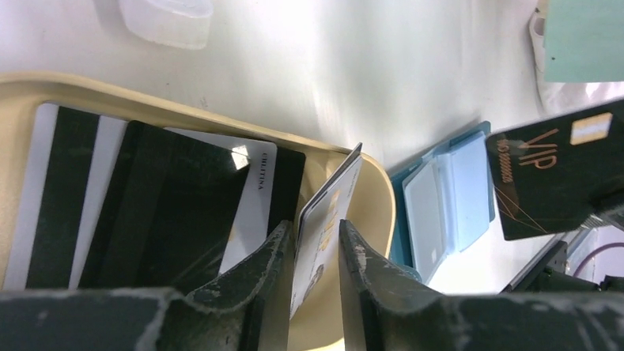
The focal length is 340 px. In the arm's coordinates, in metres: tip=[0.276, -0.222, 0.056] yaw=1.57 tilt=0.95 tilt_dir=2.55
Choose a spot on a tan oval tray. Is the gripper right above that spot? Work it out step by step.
Tan oval tray: pixel (13, 93)
Where the gripper would land: (315, 226)
Error right in the picture ≈ -0.096 m
Error up in the picture ≈ 0.054 m
Picture right, in the arm's axes = (cos(yaw), sin(yaw)) = (cos(1.57), sin(1.57)) = (0.001, 1.000)
Picture up, in the arm's axes = (-sin(yaw), cos(yaw)) = (-1.000, 0.001)
Move = error right * picture right + error up * picture up = -0.096 * (0.001, 1.000) + 0.054 * (-1.000, 0.001) = (-0.054, -0.096) m
Goal = tip + move = (0.276, -0.222) + (-0.054, -0.096) = (0.222, -0.318) m
Distance to move = sqrt((-0.054)^2 + (-0.096)^2) = 0.110 m
Lined up (within 0.02 m)? 0.110 >= 0.02, so no
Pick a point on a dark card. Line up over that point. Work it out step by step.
Dark card: pixel (162, 233)
Where the gripper would land: (315, 226)
Error right in the picture ≈ -0.054 m
Error up in the picture ≈ -0.001 m
Picture right, in the arm's axes = (cos(yaw), sin(yaw)) = (cos(1.57), sin(1.57)) = (0.001, 1.000)
Picture up, in the arm's axes = (-sin(yaw), cos(yaw)) = (-1.000, 0.001)
Move = error right * picture right + error up * picture up = -0.054 * (0.001, 1.000) + (-0.001) * (-1.000, 0.001) = (0.001, -0.054) m
Goal = tip + move = (0.276, -0.222) + (0.001, -0.054) = (0.277, -0.276) m
Distance to move = sqrt(0.001^2 + (-0.054)^2) = 0.054 m
Lined up already (within 0.02 m)? 0.054 >= 0.02, so no
